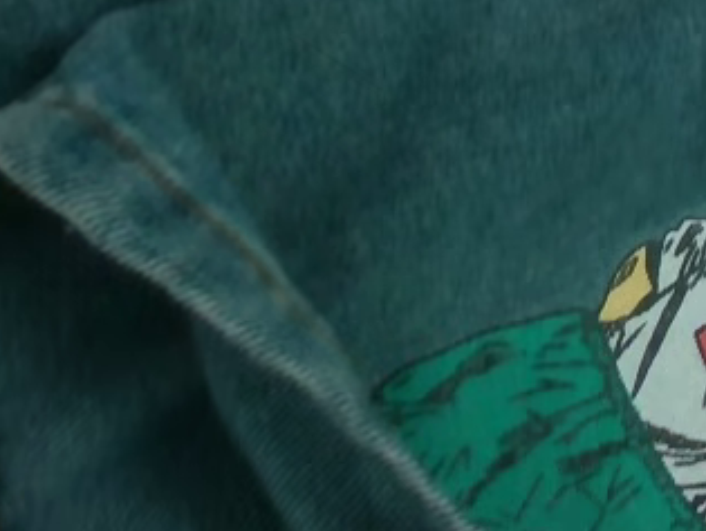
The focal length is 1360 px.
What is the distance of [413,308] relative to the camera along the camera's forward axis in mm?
215

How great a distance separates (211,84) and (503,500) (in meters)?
0.08

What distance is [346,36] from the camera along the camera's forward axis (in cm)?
21.8

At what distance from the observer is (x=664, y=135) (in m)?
0.24

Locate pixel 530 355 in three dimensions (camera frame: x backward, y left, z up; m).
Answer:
(-0.226, -0.029, -0.015)

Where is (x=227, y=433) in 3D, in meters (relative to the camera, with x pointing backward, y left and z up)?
(-0.192, 0.018, -0.024)

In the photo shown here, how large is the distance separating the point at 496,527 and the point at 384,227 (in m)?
0.05

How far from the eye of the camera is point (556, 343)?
0.754ft

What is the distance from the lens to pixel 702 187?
0.25m

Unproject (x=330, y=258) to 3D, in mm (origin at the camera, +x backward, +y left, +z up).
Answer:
(-208, 3, 1)

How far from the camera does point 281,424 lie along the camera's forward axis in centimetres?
18.4

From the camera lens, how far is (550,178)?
22.8cm

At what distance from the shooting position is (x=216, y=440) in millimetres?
192

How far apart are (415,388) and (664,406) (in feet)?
0.17

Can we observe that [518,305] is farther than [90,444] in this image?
Yes

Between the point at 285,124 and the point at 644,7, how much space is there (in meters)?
0.07

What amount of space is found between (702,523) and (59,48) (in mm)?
133

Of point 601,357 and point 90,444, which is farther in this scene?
point 601,357

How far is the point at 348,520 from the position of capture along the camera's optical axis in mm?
181

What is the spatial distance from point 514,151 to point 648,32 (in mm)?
32

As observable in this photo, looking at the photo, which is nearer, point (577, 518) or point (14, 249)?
point (14, 249)
